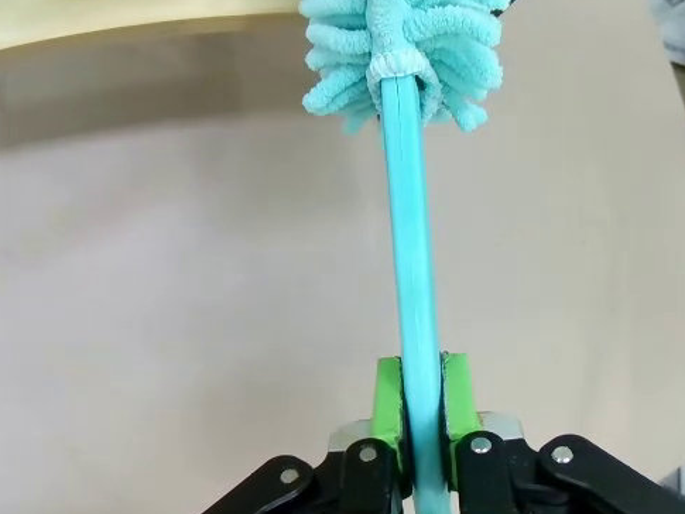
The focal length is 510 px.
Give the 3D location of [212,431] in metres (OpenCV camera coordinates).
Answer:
(-0.093, 0.122, 0.340)

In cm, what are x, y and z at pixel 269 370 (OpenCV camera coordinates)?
(-5.3, 8.0, 35.6)

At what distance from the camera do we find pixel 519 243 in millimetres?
422

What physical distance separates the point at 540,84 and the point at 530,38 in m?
0.05

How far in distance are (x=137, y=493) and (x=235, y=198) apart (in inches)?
8.86

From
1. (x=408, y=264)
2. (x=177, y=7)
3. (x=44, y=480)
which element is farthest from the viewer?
(x=44, y=480)

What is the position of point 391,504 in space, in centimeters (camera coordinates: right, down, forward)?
(0.9, 4.8, 9.2)

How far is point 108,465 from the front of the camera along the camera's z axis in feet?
1.04

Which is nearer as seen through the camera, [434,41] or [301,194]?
[434,41]

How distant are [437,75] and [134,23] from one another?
0.474 ft

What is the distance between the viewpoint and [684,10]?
173.3cm

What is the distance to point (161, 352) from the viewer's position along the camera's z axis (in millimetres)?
338

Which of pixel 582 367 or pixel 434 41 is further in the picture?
pixel 582 367

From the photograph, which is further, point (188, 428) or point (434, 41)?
point (188, 428)

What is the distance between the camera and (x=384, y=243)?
15.34 inches

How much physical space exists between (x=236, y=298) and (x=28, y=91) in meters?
0.23

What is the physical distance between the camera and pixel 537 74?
17.76 inches

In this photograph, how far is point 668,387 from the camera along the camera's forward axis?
1.501 feet

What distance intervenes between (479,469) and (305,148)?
12.52 inches

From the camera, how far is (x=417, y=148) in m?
0.13

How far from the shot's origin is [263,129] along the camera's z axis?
375 millimetres

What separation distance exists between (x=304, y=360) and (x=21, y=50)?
26.9 centimetres

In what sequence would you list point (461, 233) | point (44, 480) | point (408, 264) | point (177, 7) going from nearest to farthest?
point (408, 264)
point (177, 7)
point (44, 480)
point (461, 233)
